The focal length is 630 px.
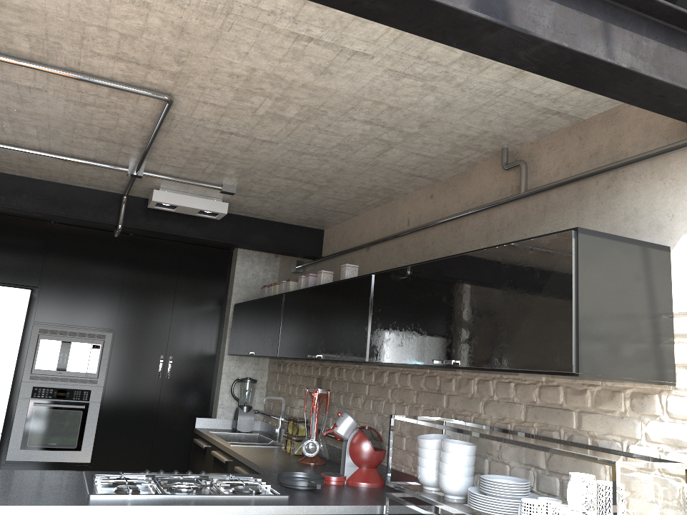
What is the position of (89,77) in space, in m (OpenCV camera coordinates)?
(-0.96, -0.68, 2.33)

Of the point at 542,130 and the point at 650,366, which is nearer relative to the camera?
the point at 650,366

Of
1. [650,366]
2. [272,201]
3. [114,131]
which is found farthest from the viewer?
[272,201]

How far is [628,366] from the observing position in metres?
1.83

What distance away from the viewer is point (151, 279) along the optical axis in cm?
531

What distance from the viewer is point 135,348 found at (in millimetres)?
5197

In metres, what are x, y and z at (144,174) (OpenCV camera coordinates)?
(-1.12, -0.47, 3.55)

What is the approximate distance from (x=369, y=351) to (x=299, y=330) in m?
0.96

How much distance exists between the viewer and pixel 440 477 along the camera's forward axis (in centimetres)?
256

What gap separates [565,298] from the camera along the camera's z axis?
72.0 inches

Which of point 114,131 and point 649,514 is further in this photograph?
point 114,131

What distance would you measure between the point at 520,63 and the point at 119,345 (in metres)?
4.40

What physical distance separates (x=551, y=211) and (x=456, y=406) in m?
1.00

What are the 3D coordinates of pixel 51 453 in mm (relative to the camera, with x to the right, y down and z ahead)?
(-2189, 1466, 4859)

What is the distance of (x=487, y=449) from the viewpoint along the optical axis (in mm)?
2625

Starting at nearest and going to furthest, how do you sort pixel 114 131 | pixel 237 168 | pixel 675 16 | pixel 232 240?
pixel 675 16
pixel 114 131
pixel 237 168
pixel 232 240

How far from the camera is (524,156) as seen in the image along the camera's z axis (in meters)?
2.69

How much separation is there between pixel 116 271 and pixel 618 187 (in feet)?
13.6

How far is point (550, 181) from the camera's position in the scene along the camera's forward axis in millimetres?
2515

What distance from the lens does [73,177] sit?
12.7 ft

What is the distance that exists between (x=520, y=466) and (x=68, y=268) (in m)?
3.94

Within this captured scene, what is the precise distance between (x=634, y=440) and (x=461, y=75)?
1296mm

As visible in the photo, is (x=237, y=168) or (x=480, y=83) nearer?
(x=480, y=83)
